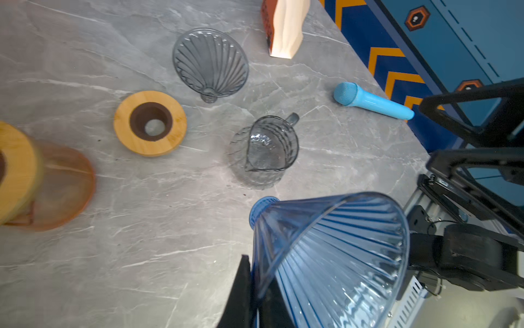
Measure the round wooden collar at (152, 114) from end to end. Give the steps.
Real size ≈ 9.9 cm
Endpoints: (140, 154), (160, 92)
Size in pixels = √((160 - 140)² + (154 - 92)²) = 65 px
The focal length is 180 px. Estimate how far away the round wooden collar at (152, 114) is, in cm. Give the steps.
Depth = focal length · real size / size in pixels = 180 · 9.9 / 65 = 27.4 cm
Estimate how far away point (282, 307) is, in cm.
6.2
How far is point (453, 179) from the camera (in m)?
0.131
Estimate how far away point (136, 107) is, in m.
0.281
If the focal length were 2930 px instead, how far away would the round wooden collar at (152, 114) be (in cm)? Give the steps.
Depth = focal length · real size / size in pixels = 2930 · 9.9 / 65 = 446.3 cm
